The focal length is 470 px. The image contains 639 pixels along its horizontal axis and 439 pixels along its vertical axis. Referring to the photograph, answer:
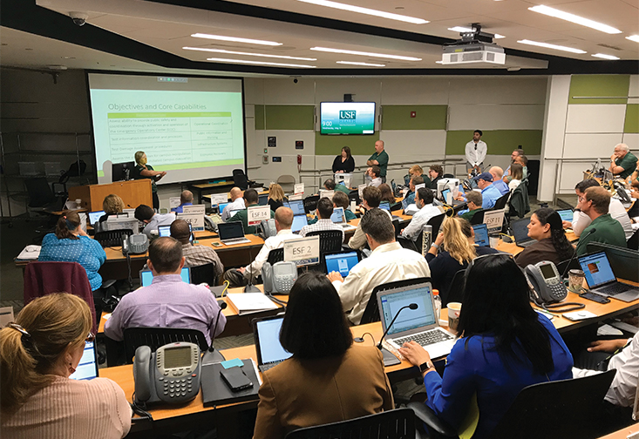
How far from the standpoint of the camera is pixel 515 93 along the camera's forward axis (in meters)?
13.2

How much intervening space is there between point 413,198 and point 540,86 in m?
7.67

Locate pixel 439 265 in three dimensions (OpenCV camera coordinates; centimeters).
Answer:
(98, 37, 385)

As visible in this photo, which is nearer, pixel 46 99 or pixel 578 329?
pixel 578 329

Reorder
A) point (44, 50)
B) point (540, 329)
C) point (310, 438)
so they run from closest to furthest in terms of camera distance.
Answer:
point (310, 438) < point (540, 329) < point (44, 50)

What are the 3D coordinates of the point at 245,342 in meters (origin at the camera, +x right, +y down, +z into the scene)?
(-0.74, 1.23, 4.74)

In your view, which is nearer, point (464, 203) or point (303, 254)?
point (303, 254)

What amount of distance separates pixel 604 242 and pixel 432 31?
391 cm

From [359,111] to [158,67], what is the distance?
6066mm

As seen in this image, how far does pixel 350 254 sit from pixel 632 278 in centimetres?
240

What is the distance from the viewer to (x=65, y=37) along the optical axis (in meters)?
5.50

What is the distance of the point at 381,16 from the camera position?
5.55 m

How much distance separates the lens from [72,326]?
1.69 meters

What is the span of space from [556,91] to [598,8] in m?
7.37

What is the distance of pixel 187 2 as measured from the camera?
5133 millimetres

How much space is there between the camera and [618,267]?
402cm

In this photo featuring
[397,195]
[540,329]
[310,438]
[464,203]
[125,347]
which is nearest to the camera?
[310,438]

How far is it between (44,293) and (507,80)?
12.8 metres

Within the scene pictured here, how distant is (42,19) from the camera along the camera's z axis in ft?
16.2

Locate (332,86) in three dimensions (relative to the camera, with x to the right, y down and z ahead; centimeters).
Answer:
(37, -376, 1341)

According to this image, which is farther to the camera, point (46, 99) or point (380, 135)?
point (380, 135)

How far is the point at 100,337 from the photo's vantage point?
3.33m

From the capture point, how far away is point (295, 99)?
529 inches
